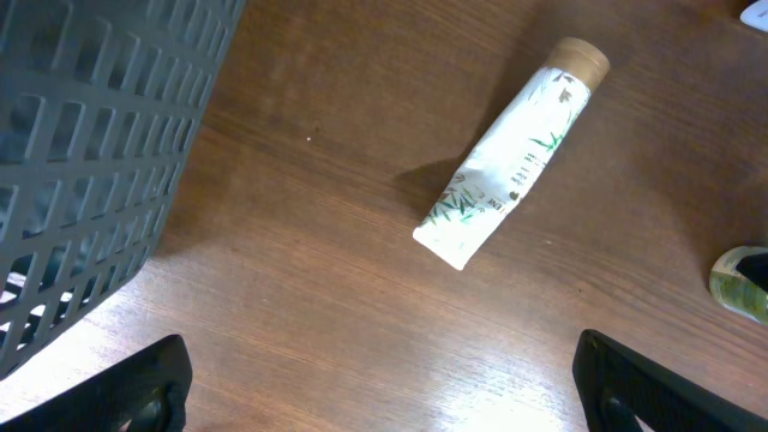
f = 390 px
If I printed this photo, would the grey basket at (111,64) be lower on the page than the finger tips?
No.
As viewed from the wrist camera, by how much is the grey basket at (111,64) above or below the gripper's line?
Offset is 57 millimeters up.
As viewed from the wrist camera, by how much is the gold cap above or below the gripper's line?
Offset is 50 millimeters up.
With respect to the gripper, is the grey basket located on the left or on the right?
From what I can see, left.
